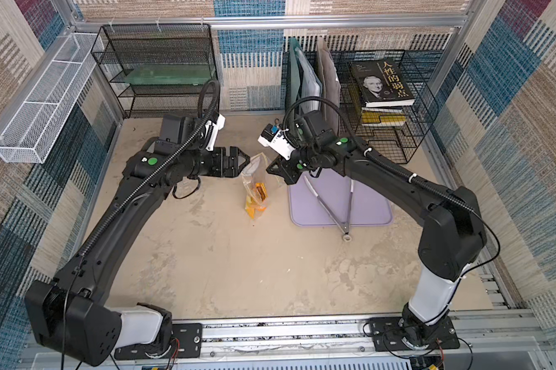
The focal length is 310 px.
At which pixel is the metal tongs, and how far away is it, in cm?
(346, 238), 89.1 cm
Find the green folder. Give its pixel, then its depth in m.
(294, 56), 0.989 m
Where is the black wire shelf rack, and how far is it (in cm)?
(151, 67), 108.4 cm
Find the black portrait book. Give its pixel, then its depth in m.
(381, 84), 0.997 m
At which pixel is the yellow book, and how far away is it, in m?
(378, 116), 0.923 m
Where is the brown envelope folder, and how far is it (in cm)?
(329, 94), 102.4 cm
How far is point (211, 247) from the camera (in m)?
0.901
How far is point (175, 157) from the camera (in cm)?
48.9
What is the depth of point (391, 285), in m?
0.832
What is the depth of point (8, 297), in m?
0.712
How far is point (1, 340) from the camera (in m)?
0.686
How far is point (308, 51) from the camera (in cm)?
107.7
